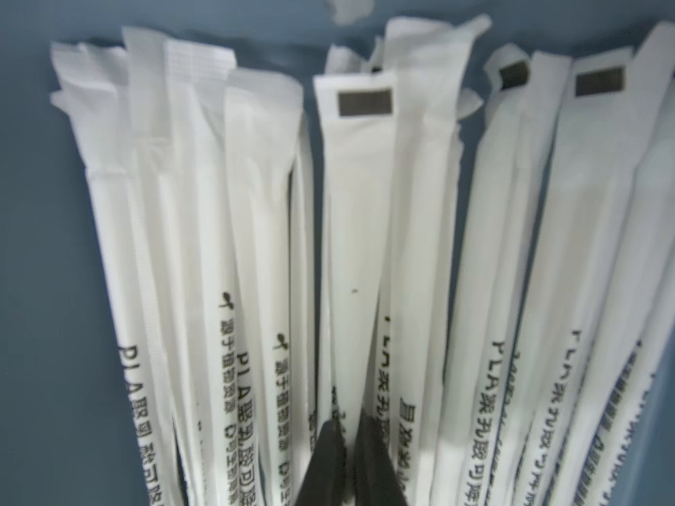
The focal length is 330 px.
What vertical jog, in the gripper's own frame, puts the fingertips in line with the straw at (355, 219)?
59mm up

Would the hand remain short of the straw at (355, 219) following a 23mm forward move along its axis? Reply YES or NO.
NO

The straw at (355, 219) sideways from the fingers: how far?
2mm right

